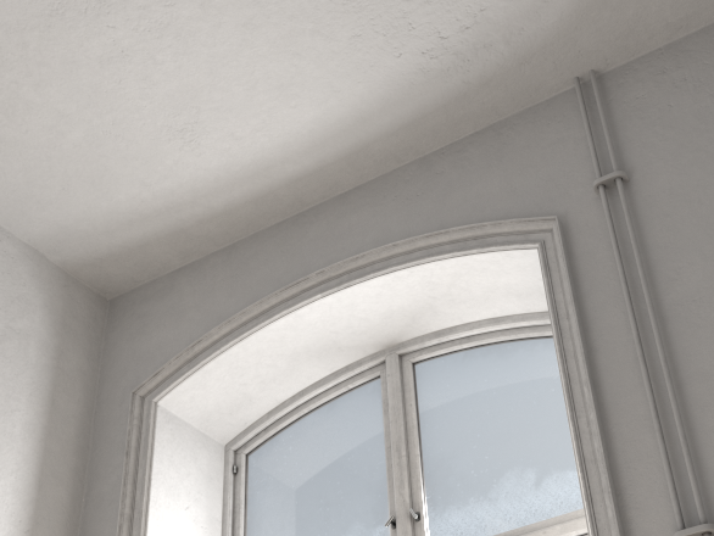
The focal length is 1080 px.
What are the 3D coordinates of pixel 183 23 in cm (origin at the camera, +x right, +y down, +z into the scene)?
(-62, -88, 395)

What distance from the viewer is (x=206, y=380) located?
463 centimetres

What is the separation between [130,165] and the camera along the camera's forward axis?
4500 millimetres

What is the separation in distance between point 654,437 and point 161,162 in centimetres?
232

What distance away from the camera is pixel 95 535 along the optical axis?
4.40 m

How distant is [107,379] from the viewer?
4.88m

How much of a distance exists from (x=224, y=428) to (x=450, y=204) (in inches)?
58.5

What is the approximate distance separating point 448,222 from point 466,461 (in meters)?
0.94

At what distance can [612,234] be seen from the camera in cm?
370

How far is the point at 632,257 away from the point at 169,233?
2135 mm

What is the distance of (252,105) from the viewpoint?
14.0 feet

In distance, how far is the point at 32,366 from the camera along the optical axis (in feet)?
15.1

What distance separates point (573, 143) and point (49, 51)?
197cm

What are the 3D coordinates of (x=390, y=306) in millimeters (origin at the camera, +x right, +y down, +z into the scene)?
(139, 159, 4444)

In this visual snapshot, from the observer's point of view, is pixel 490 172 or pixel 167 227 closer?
pixel 490 172

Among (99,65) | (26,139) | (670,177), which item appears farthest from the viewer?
(26,139)

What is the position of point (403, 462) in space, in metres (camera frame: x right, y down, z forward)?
(0.19, 0.78, 4.32)

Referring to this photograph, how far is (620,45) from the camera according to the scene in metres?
4.09

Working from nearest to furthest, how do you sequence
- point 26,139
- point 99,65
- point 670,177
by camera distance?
point 670,177, point 99,65, point 26,139

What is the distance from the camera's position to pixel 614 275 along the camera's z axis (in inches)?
144

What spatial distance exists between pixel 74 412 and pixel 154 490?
0.58m

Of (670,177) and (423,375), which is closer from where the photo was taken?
(670,177)

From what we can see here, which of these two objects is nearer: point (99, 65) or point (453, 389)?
point (99, 65)
